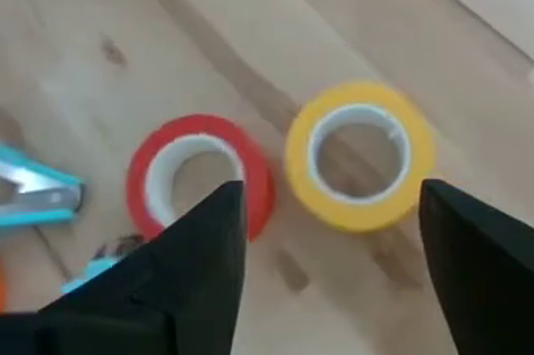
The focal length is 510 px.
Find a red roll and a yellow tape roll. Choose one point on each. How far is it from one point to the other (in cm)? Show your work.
Red roll: pixel (193, 134), depth: about 22.7 cm
Yellow tape roll: pixel (358, 101), depth: about 22.8 cm
Difference in the image plane: about 7.5 cm
Depth difference = 22.8 - 22.7 = 0.1 cm
Total distance = sqrt(difference in the image plane^2 + depth difference^2) = sqrt(7.5^2 + 0.1^2) = 7.5 cm
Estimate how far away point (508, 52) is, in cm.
24.4
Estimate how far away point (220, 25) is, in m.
0.265
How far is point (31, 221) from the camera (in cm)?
23.5
